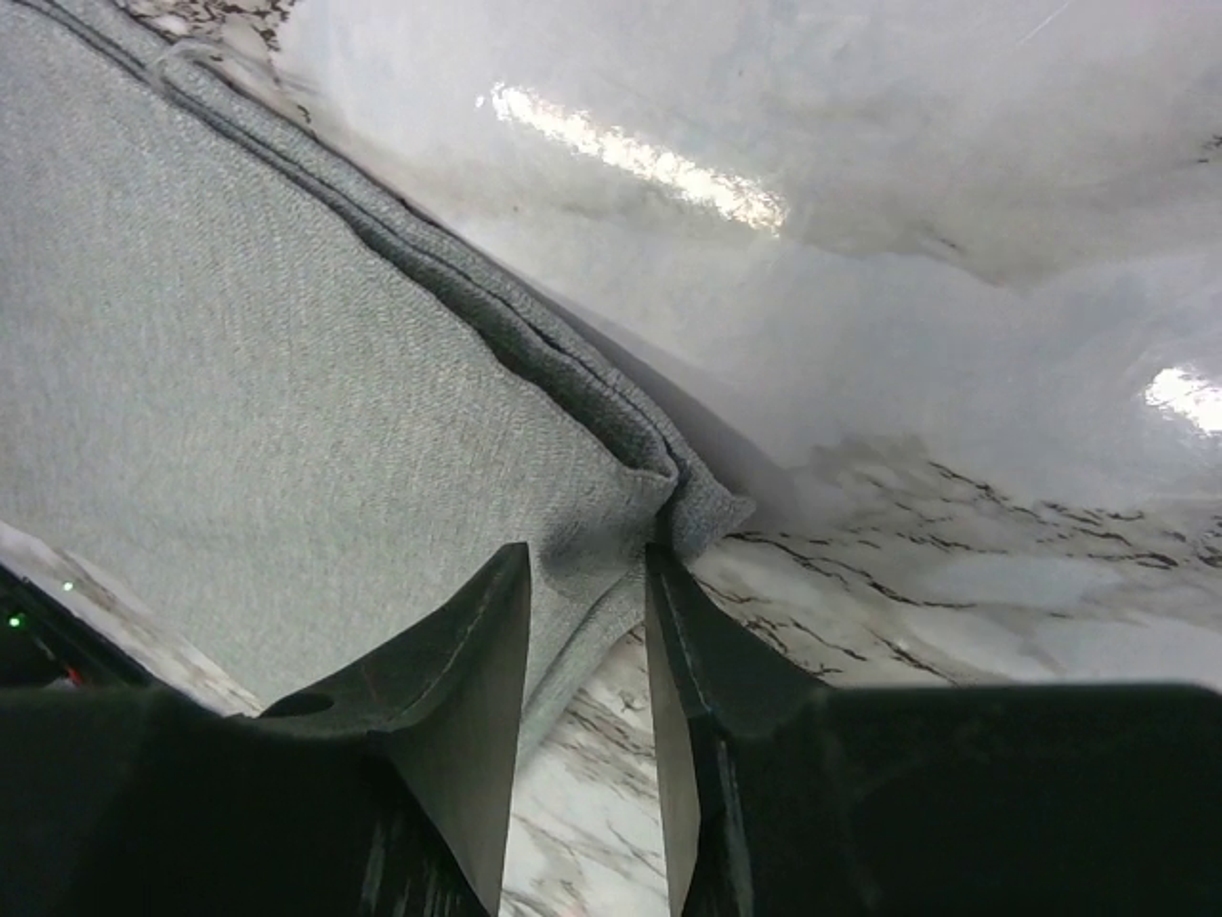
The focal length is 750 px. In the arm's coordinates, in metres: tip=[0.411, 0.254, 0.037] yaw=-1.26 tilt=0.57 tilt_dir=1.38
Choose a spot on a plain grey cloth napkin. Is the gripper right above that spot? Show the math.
Plain grey cloth napkin: at (287, 409)
Where the gripper would land: (613, 529)
Error right in the image ≈ -0.103 m
Error up in the image ≈ 0.000 m
Image right, in the arm's axes = (cos(yaw), sin(yaw)) = (cos(-1.26), sin(-1.26)) = (0.306, -0.952)
Image up, in the arm's axes = (-sin(yaw), cos(yaw)) = (0.952, 0.306)
Move = error right * image right + error up * image up = -0.103 * (0.306, -0.952) + 0.000 * (0.952, 0.306) = (-0.032, 0.098) m
Goal = tip + move = (0.411, 0.254) + (-0.032, 0.098) = (0.379, 0.352) m
Length of the move = sqrt((-0.032)^2 + 0.098^2) = 0.103 m
Lined up (within 0.02 m)? 0.103 >= 0.02, so no
